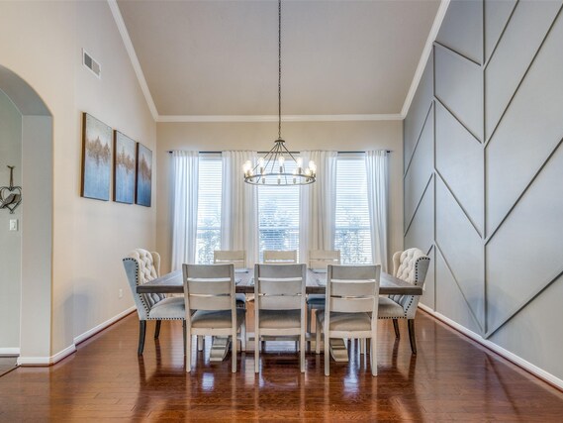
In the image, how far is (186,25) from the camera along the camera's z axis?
14.5ft

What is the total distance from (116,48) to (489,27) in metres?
4.49

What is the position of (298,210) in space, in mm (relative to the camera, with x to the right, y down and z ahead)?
(308, -18, 5723)

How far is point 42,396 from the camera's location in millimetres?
2456

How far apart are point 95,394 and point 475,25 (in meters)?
5.04

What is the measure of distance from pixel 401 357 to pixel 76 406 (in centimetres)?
270

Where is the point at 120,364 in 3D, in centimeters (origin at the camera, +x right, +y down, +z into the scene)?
(-147, 140, 301)

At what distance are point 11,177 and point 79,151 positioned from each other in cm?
65

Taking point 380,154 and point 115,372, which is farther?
point 380,154

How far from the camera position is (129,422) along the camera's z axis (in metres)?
2.12

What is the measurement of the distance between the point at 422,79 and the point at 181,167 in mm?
4204

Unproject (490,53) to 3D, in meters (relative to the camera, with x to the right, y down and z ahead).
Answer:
(2.16, -1.62, 3.25)

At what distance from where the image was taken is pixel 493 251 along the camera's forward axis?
3194mm

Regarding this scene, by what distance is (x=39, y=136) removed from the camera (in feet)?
9.88

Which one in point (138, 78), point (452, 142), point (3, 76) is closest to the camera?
point (3, 76)

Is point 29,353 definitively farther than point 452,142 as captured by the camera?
No

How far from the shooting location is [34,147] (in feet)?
9.84

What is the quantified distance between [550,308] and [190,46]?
16.9 feet

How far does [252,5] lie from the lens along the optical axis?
422cm

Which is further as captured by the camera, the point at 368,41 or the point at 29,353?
the point at 368,41

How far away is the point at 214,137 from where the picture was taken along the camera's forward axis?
581cm

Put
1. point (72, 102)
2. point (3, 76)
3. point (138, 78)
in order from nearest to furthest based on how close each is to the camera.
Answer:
point (3, 76) < point (72, 102) < point (138, 78)

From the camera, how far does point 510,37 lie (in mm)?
2959
